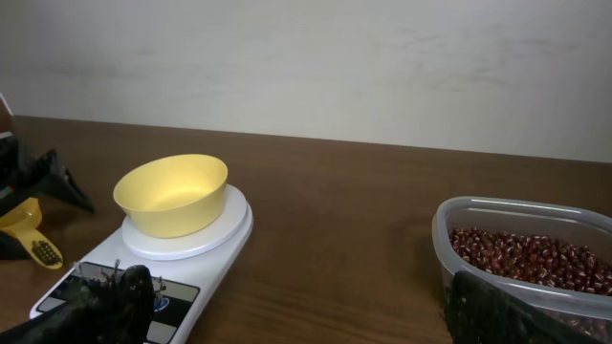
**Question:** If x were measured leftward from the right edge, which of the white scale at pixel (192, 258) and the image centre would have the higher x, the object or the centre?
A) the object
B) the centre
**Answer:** A) the object

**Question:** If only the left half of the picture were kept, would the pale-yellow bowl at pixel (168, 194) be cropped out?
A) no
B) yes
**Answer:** A) no

